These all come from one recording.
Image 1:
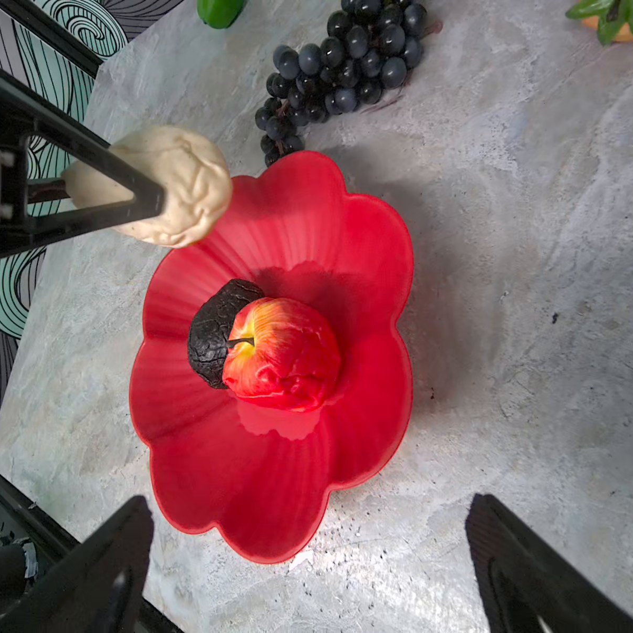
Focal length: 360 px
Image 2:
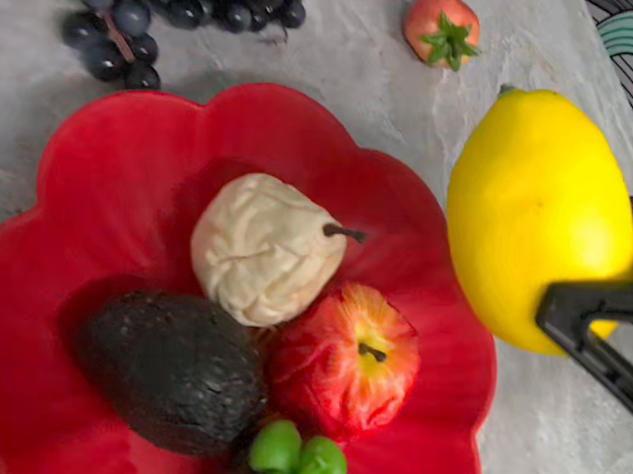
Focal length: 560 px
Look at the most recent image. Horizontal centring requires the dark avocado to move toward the right.
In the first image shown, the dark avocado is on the left.
